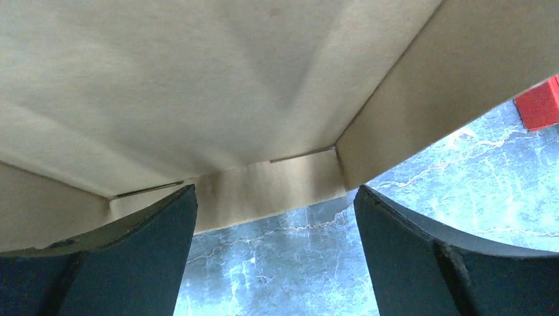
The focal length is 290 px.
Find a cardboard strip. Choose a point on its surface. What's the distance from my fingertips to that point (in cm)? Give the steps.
Where the fingertips would meet: at (275, 190), depth ≈ 15.0 cm
Cardboard strip: at (480, 54), depth ≈ 7.2 cm
Forward = object depth - fingertip depth = 7.2 - 15.0 = -7.8 cm
Right of the fingertips ≈ 5.3 cm
Down from the fingertips ≈ -4.3 cm
Total distance = √(forward² + right² + down²) = √((-7.8)² + 5.3² + (-4.3)²) = 10.4 cm
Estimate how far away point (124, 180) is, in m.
0.136
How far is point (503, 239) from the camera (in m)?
0.180
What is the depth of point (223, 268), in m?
0.159
